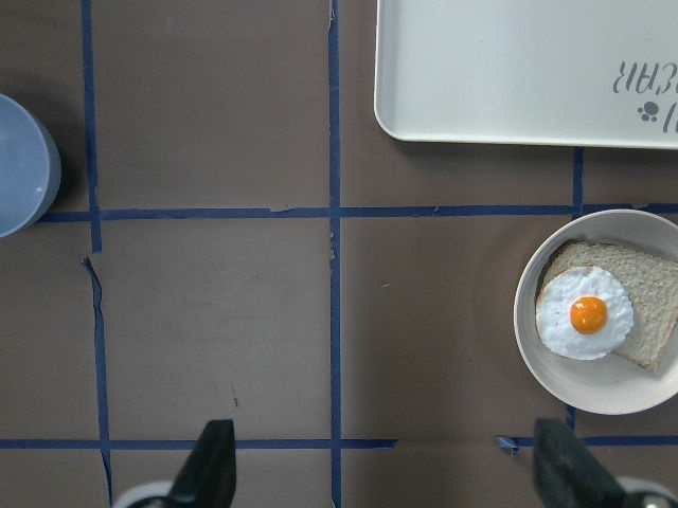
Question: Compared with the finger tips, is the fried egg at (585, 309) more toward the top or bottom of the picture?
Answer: top

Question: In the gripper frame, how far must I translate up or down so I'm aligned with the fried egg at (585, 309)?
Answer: down by 0.03m

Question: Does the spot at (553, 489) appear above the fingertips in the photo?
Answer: nope

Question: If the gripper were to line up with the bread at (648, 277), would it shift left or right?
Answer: right

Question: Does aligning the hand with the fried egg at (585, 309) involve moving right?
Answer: yep

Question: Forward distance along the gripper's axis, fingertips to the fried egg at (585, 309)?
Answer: about 0.31m

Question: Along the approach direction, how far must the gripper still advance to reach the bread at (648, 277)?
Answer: about 0.32m

